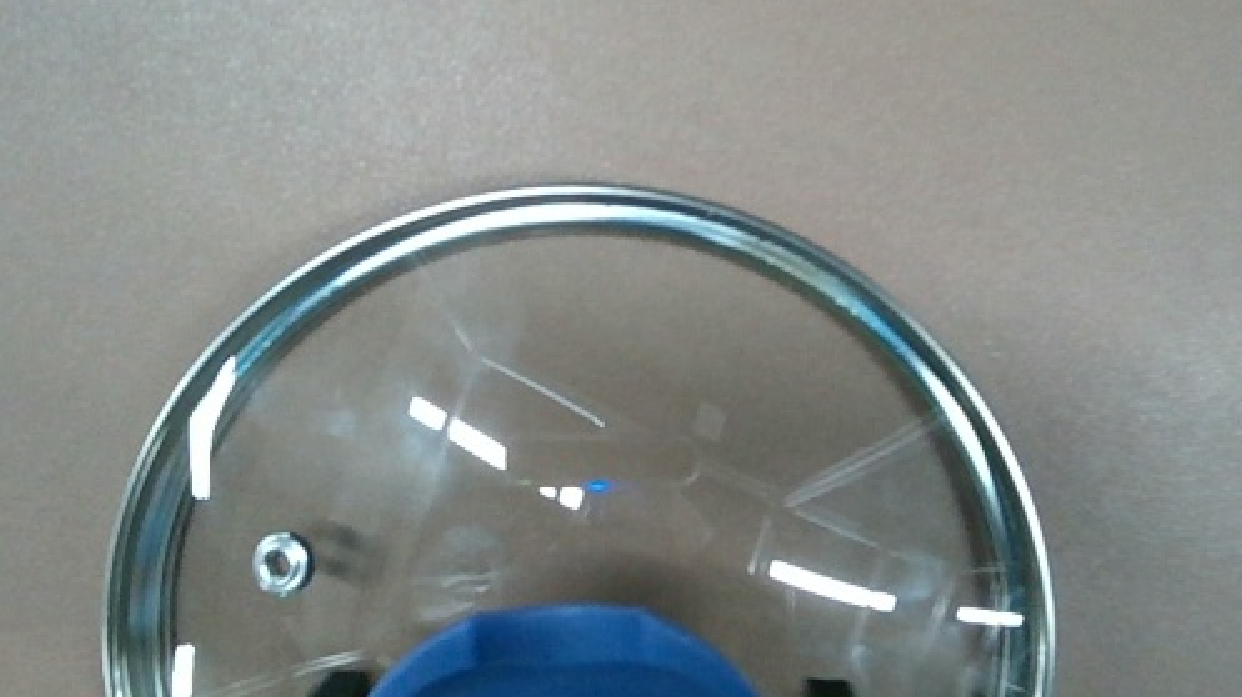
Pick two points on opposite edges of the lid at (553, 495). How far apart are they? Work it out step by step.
Real span ≈ 16.4 cm
Edges: (131, 486), (1031, 507)
Span in pixels = √((1031 - 131)² + (507 - 486)²) = 900 px
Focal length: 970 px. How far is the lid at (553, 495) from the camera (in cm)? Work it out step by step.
Depth = focal length · real span / span in pixels = 970 · 16.4 / 900 = 17.7 cm
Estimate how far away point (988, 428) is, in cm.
17.6
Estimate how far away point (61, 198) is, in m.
0.168
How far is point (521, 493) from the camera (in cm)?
17.8
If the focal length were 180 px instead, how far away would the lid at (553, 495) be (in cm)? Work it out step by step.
Depth = focal length · real span / span in pixels = 180 · 16.4 / 900 = 3.3 cm
